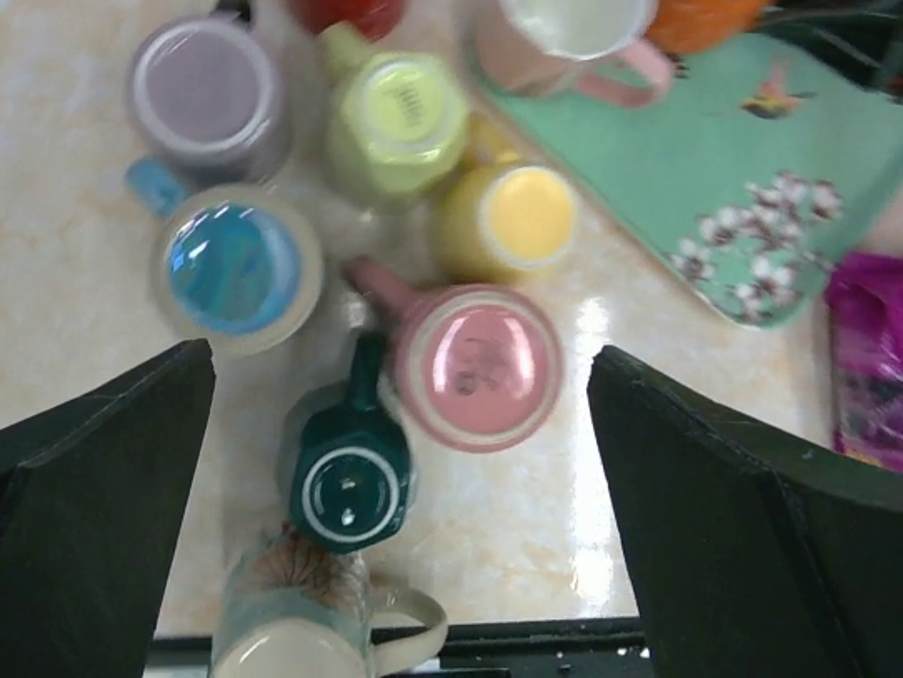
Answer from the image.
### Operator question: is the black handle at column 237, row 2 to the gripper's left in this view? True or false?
true

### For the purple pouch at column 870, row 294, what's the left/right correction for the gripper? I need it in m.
right: 0.309 metres

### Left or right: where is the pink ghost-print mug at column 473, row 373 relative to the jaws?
right

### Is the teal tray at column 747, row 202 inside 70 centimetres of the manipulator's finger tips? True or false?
true

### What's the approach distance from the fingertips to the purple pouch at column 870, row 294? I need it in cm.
~18.4 centimetres

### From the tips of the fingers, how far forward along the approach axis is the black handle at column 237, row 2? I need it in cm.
~28.0 centimetres

